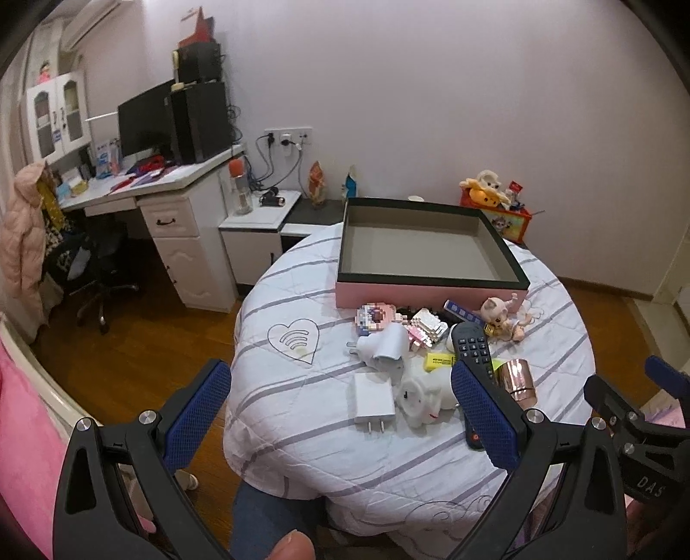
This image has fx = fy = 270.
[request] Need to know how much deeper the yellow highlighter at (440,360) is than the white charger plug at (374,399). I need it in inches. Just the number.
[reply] 1.6
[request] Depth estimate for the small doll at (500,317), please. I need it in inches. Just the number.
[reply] 11.8
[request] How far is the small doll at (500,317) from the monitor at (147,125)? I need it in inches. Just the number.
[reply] 66.9
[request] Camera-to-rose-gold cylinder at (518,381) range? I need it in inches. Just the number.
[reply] 8.8
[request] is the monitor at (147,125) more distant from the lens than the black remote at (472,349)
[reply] yes
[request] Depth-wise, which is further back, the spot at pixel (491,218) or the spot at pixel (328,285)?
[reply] spot at pixel (491,218)
